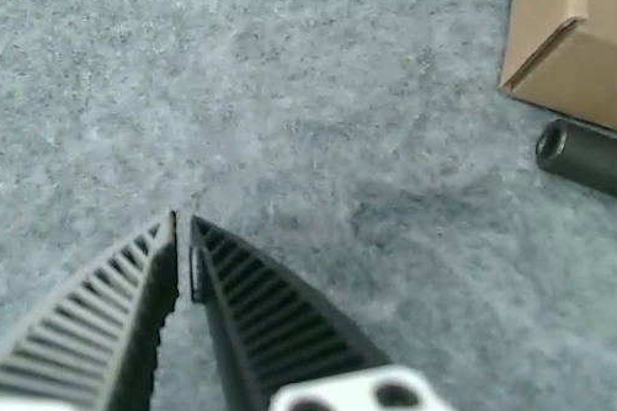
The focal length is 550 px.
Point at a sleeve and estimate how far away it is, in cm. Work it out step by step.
Location: (588, 158)
Endpoints: (580, 184), (599, 132)
Size in pixels = √((599 - 580)² + (184 - 132)²) = 55 px
Real size ≈ 1.8 cm
Distance from the camera = focal length × real size / size in pixels = 550 × 1.8 / 55 = 18.0 cm
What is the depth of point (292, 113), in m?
0.20
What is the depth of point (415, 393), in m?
0.07
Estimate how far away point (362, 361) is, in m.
0.08
